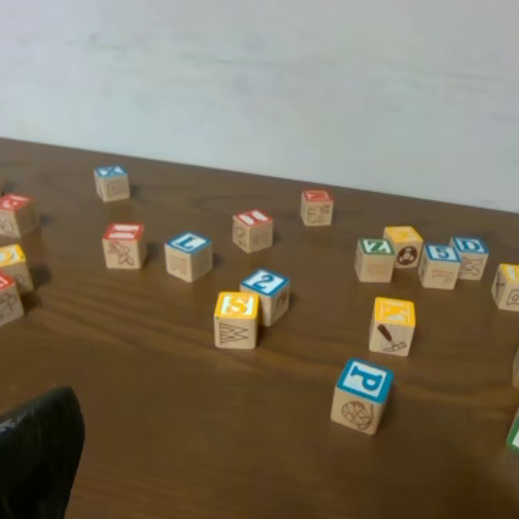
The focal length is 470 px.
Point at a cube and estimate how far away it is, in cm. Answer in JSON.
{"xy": [265, 283], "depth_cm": 37.0}
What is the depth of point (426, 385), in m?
0.333
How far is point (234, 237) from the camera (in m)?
0.472
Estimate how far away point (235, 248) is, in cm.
46.9
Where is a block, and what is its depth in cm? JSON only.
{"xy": [365, 381], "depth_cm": 29.2}
